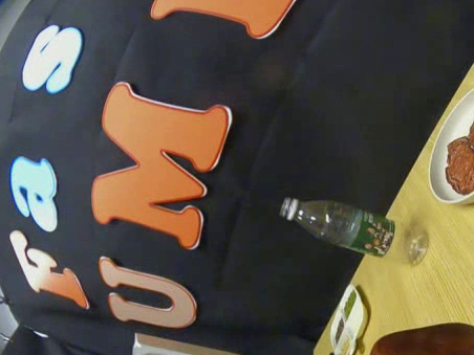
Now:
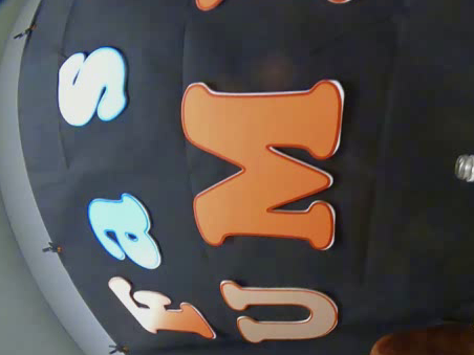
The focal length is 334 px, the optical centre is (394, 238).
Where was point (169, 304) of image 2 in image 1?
[54, 267]
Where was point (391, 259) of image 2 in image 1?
[240, 269]
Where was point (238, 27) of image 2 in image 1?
[171, 41]
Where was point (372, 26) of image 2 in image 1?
[276, 64]
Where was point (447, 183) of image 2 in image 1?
hidden
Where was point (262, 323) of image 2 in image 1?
[130, 303]
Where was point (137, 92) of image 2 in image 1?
[80, 76]
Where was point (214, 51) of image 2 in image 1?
[147, 57]
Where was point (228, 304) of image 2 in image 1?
[103, 279]
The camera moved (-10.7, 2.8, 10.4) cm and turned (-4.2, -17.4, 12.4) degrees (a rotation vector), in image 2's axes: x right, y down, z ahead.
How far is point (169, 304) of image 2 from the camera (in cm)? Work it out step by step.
Match in image 1: (54, 267)
Lens distortion: too large to triangulate
Estimated depth: about 71.5 cm
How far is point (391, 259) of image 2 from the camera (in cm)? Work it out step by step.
Match in image 1: (240, 269)
Lens distortion: too large to triangulate
Estimated depth: about 72.7 cm
